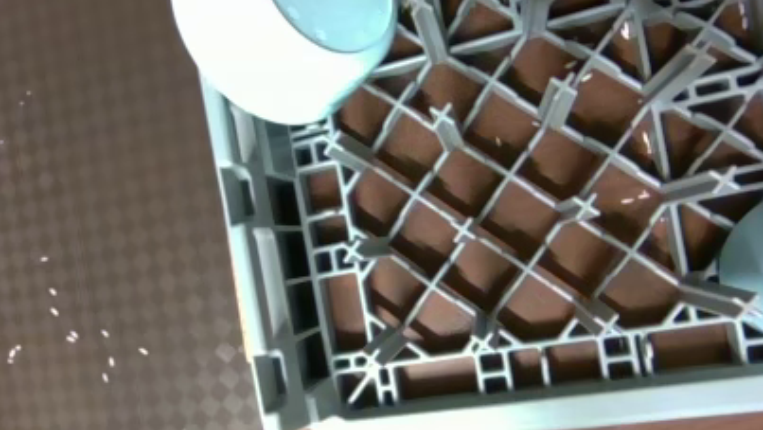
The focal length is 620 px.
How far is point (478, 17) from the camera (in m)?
0.349
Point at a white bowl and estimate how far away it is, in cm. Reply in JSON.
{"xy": [283, 2], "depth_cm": 27.6}
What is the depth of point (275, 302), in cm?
32.4
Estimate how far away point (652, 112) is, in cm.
32.3
